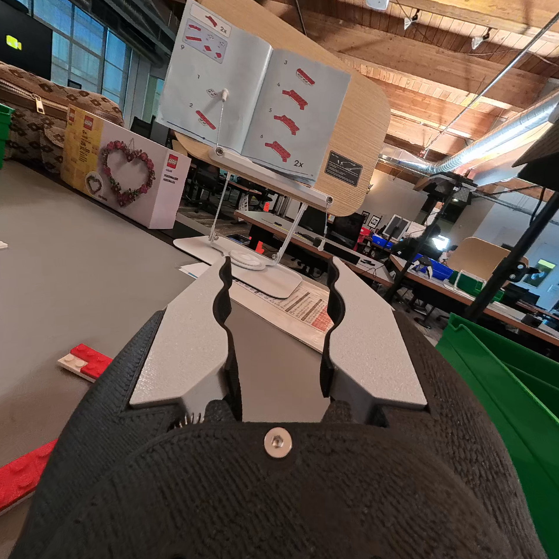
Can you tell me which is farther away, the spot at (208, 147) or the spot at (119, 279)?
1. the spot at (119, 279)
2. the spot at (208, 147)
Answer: 2
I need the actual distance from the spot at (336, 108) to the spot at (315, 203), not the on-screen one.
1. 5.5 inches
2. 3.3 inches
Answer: 1
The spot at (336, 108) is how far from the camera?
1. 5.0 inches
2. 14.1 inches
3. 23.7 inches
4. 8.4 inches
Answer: 2
